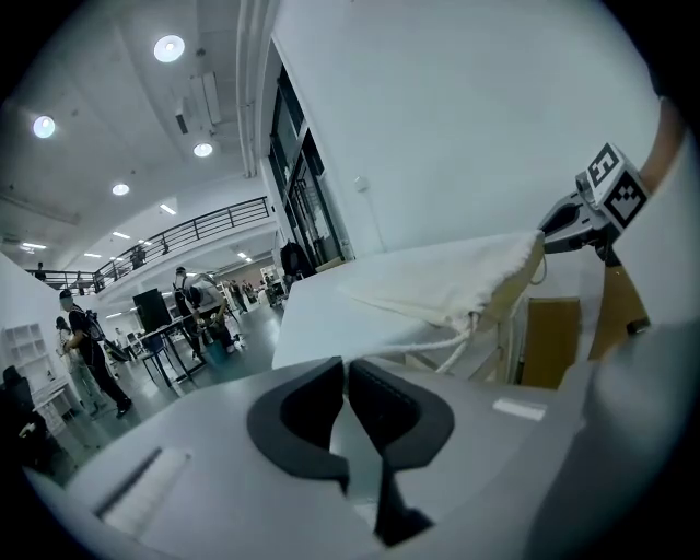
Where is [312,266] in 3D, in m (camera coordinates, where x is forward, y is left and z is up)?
(4.212, 0.876, 0.229)

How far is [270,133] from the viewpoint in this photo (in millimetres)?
3708

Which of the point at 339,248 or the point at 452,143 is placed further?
the point at 339,248

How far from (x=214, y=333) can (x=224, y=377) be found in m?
0.861

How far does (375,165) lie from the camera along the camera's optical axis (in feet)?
2.953

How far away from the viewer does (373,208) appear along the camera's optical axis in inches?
41.71

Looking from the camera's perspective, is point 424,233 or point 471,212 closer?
point 471,212

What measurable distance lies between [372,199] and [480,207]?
67.4 centimetres

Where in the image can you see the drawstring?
(428, 343)

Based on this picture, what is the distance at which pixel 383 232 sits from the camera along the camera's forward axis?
106.0 centimetres

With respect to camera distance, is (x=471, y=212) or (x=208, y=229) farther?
(x=208, y=229)

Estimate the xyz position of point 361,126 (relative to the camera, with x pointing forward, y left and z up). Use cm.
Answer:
(84.9, -9.9, 96.0)

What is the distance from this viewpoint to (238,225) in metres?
5.118

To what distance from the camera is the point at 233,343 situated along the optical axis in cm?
226.3

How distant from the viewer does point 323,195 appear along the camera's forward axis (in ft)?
7.860

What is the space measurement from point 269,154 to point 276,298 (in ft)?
15.933

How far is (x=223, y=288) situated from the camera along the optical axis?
6.696 m

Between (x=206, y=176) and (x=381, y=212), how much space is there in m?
7.221
